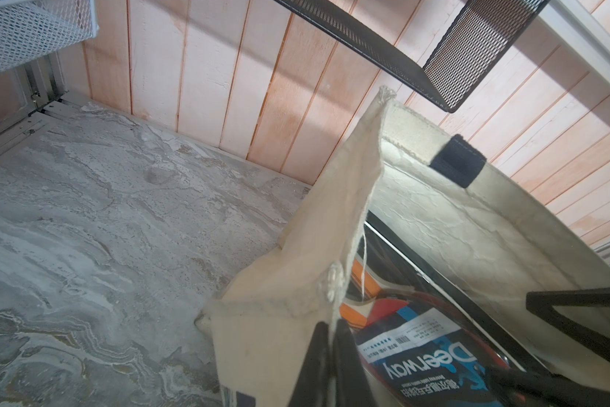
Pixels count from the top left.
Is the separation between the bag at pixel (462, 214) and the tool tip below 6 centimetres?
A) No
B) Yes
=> A
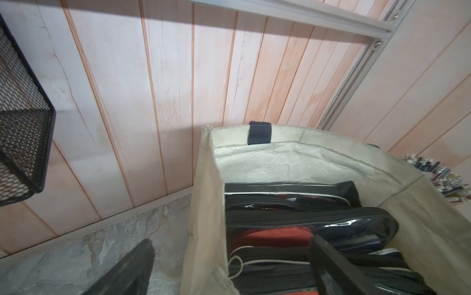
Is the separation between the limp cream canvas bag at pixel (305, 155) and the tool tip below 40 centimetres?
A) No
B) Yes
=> B
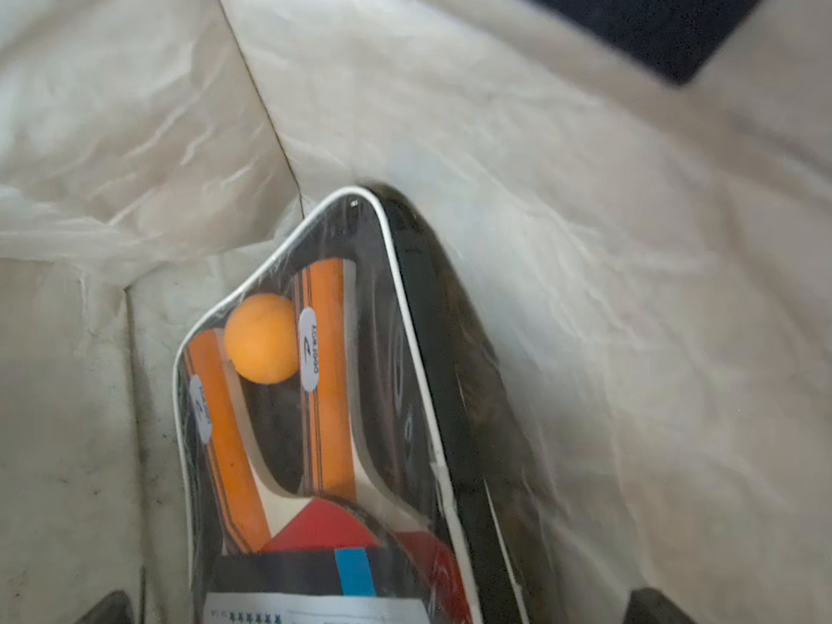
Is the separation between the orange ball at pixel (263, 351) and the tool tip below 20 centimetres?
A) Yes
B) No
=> A
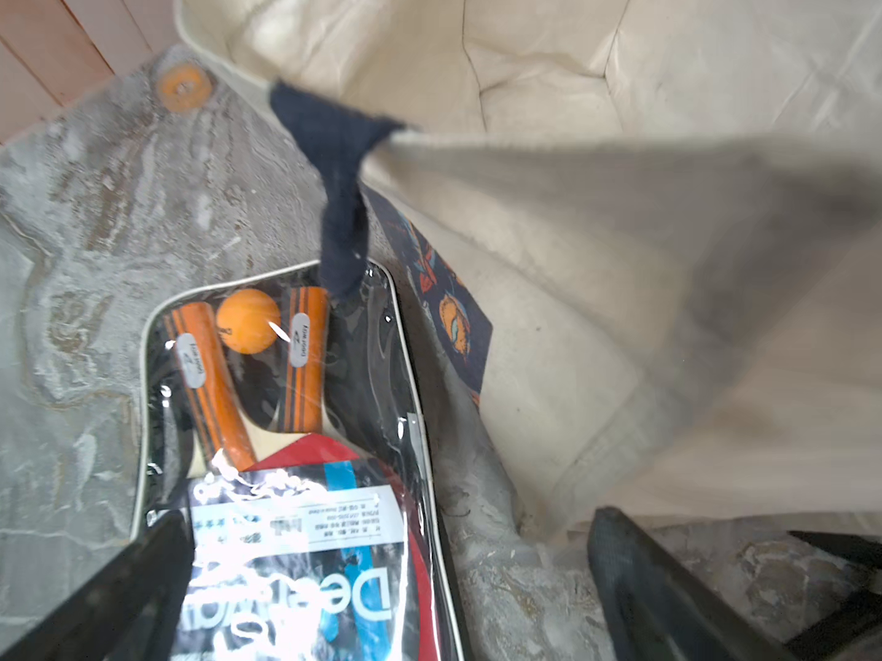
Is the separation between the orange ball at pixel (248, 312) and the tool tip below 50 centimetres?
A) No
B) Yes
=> B
